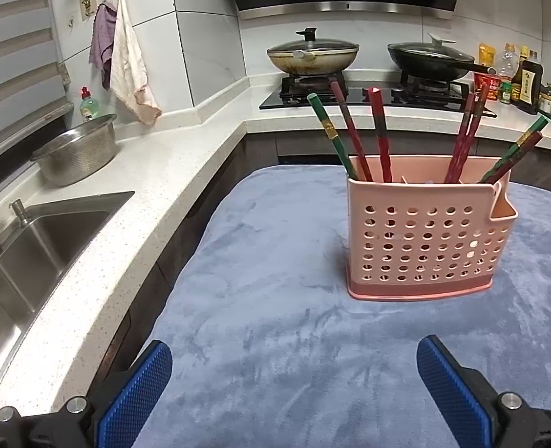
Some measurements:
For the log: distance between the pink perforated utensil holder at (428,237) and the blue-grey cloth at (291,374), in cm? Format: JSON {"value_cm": 18.4}
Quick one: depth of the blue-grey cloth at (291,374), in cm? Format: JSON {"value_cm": 25.3}
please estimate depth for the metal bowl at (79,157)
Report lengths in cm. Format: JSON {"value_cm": 62.4}
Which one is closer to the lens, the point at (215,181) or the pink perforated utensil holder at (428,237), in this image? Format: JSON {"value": "pink perforated utensil holder at (428,237)"}
